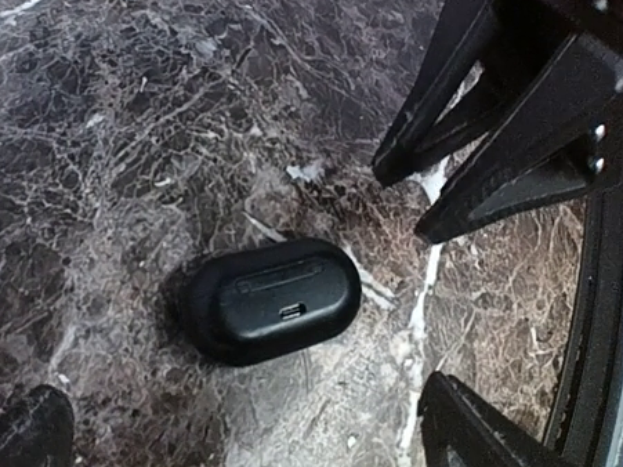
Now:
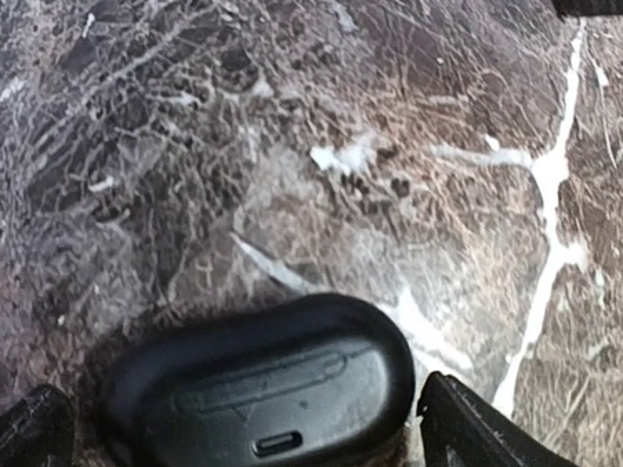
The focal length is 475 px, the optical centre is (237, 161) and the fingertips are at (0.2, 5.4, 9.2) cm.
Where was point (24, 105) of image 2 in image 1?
[105, 131]
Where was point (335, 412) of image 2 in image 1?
[321, 295]
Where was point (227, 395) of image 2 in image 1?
[264, 283]
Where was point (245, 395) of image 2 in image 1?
[273, 283]
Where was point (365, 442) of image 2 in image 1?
[338, 317]
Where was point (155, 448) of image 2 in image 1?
[226, 314]
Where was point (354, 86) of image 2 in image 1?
[309, 131]
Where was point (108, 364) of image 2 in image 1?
[174, 290]
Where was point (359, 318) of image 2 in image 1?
[329, 249]
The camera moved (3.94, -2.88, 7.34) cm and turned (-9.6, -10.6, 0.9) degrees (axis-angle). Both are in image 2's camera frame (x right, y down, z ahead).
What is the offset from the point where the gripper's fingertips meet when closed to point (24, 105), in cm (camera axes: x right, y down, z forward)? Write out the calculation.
In image 1: (105, 131)
Lens distortion: large, but it has little effect on this depth
Corrected for the turn = (105, 131) rotated by (9.6, 10.6, -0.9) degrees = (193, 53)
Parallax in x = 193 − 24 = 169 px
Pixels from centre = 193 − 237 = -44 px
Depth = (focal length × move right − pixels from centre × move ahead) ÷ parallax = (475 × 3.94 − (-44) × 7.34) ÷ 169 = (1871.5 − (-322.96)) ÷ 169 = 2194.46 ÷ 169 = 13.0 cm
Right of the camera ≈ -6.3 cm
Down from the camera ≈ -1.6 cm
From the fingertips = (right, down, depth) − fingertips = (-6.3, -1.6, 13.0) − (0.2, 5.4, 9.2) = (-6.5, -7.0, 3.8) cm
If I closed now, would that point be between the fingertips? no
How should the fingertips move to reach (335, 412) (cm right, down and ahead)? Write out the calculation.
In image 1: (321, 295)
Lens distortion: too large to triangulate
Depth by eye ≈ 8.0 cm
Right of the camera ≈ 1.9 cm
Down from the camera ≈ 4.7 cm
From the fingertips = (right, down, depth) − fingertips = (1.9, 4.7, 8.0) − (0.2, 5.4, 9.2) = (1.7, -0.7, -1.2) cm
If I closed now, would that point be between the fingertips? maybe
